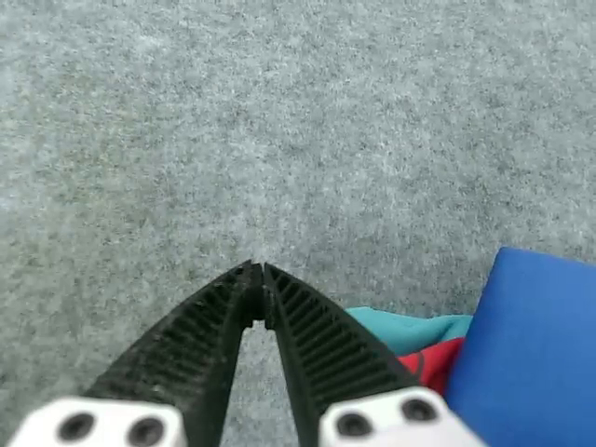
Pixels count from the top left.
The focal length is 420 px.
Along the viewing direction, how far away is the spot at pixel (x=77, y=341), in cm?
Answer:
It's about 16.5 centimeters away.
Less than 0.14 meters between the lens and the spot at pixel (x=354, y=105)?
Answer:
no
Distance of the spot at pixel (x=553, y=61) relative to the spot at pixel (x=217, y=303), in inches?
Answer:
Looks like 8.8 inches.
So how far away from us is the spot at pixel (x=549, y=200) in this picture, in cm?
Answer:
About 20.4 centimeters.
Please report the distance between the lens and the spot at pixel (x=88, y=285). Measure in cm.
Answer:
17.0 centimeters or so.
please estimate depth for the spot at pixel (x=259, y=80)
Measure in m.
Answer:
0.204 meters from the camera.
